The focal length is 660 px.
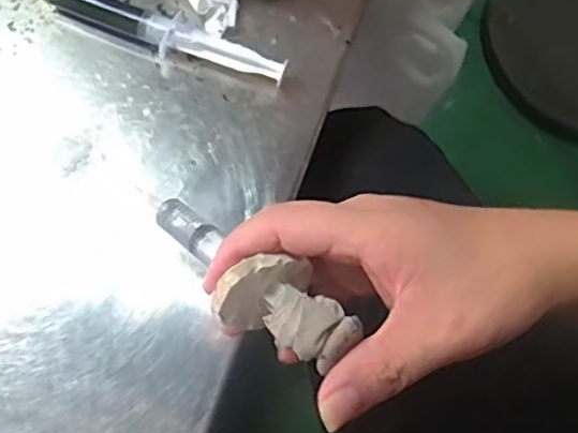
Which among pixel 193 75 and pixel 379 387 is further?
pixel 193 75

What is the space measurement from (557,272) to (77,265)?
0.736 ft

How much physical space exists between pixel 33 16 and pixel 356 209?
23.6cm

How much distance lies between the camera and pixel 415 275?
0.840 ft

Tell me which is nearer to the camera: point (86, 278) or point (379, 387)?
point (379, 387)

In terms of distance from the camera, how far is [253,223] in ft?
0.888

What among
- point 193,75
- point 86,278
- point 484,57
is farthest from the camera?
point 484,57

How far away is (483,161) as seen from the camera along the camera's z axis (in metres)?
1.139

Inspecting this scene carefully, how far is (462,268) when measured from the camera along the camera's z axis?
258 mm

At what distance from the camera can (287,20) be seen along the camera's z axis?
0.394 meters

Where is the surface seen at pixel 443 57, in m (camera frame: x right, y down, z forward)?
(0.201, -0.210, 0.899)

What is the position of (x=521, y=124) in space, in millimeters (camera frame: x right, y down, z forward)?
(377, -151, 1136)

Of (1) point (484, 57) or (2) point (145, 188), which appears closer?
(2) point (145, 188)

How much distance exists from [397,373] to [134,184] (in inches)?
7.14

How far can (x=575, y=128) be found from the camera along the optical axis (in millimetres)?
1125

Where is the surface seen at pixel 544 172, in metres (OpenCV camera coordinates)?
(0.412, -0.074, 1.140)

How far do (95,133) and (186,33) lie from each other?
7.6 centimetres

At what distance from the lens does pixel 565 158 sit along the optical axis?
1135mm

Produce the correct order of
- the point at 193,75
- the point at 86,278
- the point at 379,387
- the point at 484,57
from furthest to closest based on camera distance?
1. the point at 484,57
2. the point at 193,75
3. the point at 86,278
4. the point at 379,387

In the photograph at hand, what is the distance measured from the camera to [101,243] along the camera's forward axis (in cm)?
34.7

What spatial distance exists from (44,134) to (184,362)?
0.148 metres

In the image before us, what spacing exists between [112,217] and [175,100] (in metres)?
0.077

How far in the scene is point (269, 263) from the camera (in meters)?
0.268
